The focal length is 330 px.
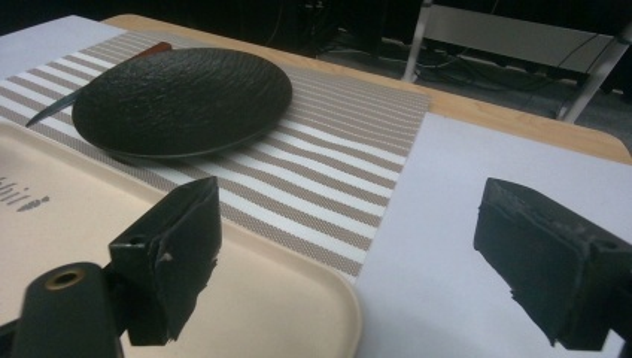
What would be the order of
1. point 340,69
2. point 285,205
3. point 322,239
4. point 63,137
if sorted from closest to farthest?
1. point 322,239
2. point 285,205
3. point 63,137
4. point 340,69

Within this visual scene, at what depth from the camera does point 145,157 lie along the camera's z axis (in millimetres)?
255

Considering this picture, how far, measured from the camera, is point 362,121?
345 mm

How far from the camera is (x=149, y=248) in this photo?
61 millimetres

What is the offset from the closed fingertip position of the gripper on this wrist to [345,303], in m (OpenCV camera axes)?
(0.009, 0.068, 0.082)

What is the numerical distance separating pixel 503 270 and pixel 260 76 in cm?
33.8

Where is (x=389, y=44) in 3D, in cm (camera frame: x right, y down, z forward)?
(47.4, -85.9, 206.2)

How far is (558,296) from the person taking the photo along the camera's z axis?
6.6 cm

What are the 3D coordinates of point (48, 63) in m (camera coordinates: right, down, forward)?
(-0.337, -0.145, 0.406)

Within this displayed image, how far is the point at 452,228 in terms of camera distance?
247 mm

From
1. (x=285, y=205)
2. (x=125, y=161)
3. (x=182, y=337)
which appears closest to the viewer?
(x=182, y=337)

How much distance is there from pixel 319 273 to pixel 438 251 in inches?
3.54

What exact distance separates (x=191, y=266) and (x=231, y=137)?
220mm

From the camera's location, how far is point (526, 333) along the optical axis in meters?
0.193

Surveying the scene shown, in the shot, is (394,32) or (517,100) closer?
(517,100)

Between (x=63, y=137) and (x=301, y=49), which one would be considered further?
(x=301, y=49)

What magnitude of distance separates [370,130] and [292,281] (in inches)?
7.30

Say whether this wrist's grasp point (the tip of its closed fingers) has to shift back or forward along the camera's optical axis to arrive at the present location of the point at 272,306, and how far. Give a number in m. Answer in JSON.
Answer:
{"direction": "forward", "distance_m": 0.083}

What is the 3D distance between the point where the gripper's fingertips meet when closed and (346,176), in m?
0.171

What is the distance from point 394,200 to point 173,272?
218 mm

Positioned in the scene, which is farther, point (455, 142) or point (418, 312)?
point (455, 142)

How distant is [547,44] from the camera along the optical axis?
1325mm

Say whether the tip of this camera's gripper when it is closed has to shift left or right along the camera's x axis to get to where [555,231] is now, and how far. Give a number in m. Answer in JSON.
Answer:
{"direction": "right", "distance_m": 0.041}

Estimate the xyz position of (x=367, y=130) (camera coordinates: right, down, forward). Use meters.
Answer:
(0.053, -0.050, 0.334)

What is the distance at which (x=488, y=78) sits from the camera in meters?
1.790

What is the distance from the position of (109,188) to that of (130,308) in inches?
9.05

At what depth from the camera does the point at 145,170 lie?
275 mm
